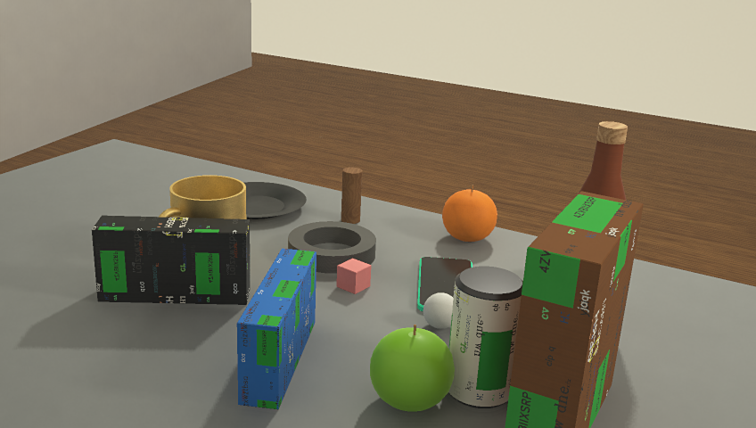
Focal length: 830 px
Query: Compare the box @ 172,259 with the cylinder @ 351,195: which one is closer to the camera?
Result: box
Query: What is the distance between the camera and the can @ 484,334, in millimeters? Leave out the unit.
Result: 753
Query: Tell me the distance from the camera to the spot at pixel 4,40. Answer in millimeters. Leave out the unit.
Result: 3729
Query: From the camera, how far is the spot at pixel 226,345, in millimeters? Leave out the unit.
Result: 871
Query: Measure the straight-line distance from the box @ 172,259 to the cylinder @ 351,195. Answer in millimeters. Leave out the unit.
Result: 328
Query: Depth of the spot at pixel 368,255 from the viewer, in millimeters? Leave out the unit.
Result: 1065
